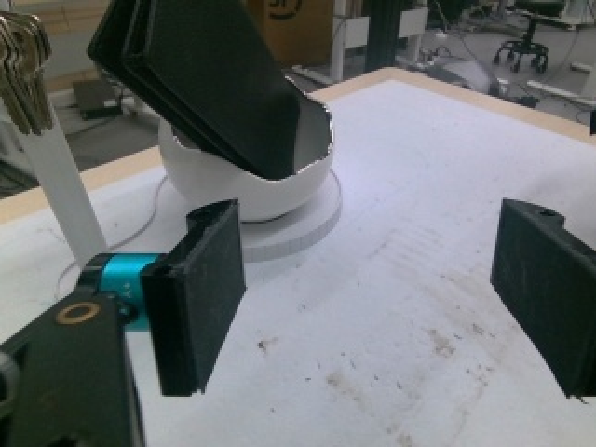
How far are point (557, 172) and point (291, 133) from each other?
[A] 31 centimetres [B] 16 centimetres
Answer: [A] 31 centimetres
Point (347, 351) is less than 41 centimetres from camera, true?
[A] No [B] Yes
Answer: [B] Yes
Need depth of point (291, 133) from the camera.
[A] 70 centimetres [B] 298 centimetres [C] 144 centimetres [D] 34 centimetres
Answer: [D] 34 centimetres
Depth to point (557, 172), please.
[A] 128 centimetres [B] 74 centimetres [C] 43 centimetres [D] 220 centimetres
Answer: [C] 43 centimetres
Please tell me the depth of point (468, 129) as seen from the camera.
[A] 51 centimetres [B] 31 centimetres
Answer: [A] 51 centimetres
